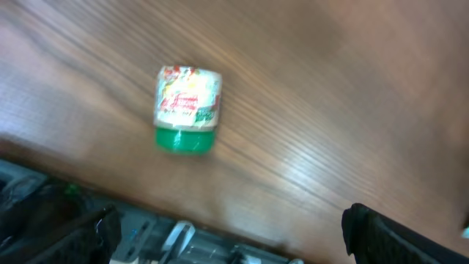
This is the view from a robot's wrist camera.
**How far forward must the end effector still travel before its fingertips come level with the green-lidded chicken stock jar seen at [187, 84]?
A. 0.158 metres B. 0.279 metres C. 0.490 metres**
A

**To center the green-lidded chicken stock jar on the gripper's axis, what sideways and vertical motion is required?
A. 0.046 metres right, 0.012 metres up B. 0.046 metres left, 0.012 metres up**
B

